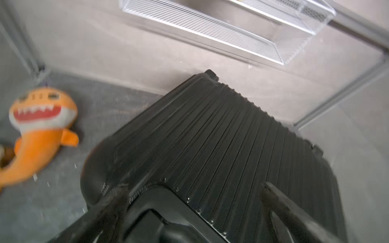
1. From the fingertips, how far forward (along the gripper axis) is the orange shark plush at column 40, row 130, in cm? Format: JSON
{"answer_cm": 19.5}
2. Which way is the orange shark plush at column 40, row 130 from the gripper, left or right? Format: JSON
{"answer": "left"}
